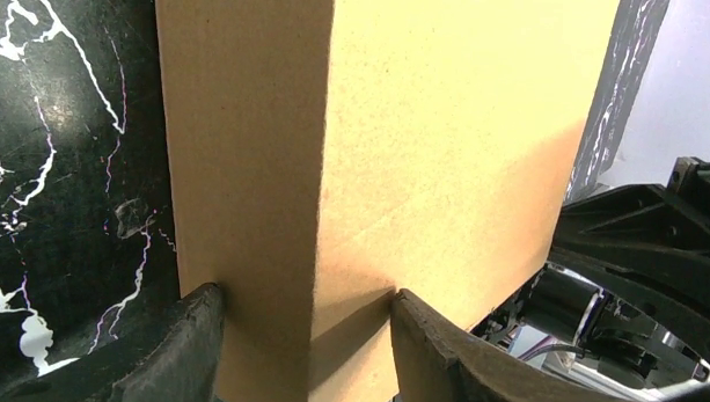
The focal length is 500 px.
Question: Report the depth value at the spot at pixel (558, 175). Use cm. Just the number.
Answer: 23.8

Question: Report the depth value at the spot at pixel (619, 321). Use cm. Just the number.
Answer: 44.4

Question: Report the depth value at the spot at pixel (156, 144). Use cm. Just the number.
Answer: 13.9

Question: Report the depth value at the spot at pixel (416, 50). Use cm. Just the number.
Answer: 11.6

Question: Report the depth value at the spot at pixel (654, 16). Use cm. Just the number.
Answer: 57.4

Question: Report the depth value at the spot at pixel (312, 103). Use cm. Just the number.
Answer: 10.0

